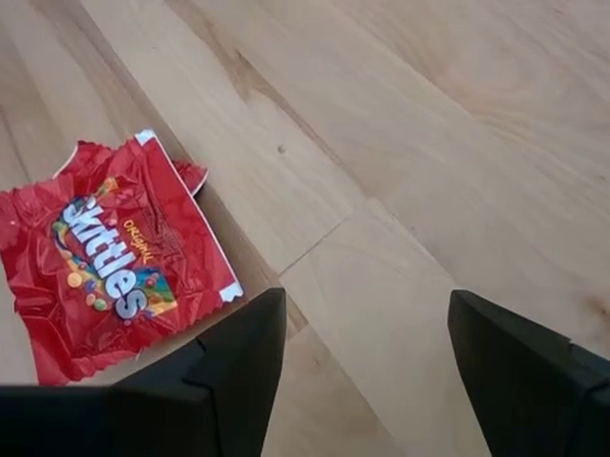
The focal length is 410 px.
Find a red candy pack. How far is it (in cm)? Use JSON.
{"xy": [118, 271], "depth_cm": 14.7}
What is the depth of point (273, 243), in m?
0.156
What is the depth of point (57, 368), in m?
0.138
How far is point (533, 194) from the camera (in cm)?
13.8
